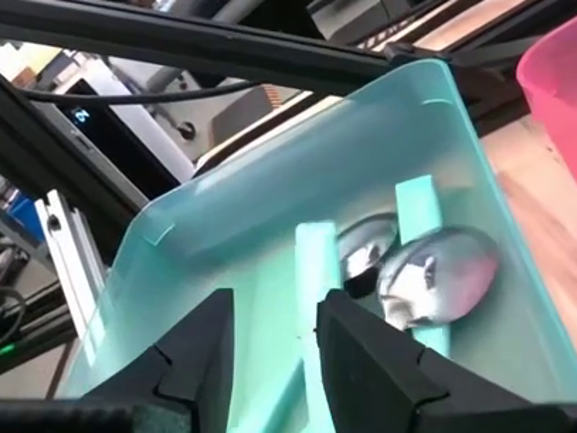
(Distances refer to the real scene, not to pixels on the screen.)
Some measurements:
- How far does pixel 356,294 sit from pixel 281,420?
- 6.4 centimeters.
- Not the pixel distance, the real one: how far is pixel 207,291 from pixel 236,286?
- 2.3 centimeters.
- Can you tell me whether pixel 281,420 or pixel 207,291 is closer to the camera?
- Pixel 281,420.
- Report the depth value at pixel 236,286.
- 28.2 centimeters.
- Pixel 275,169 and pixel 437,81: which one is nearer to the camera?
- Pixel 437,81.
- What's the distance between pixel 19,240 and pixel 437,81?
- 217.1 centimeters.
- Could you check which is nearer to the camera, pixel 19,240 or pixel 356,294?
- Pixel 356,294.
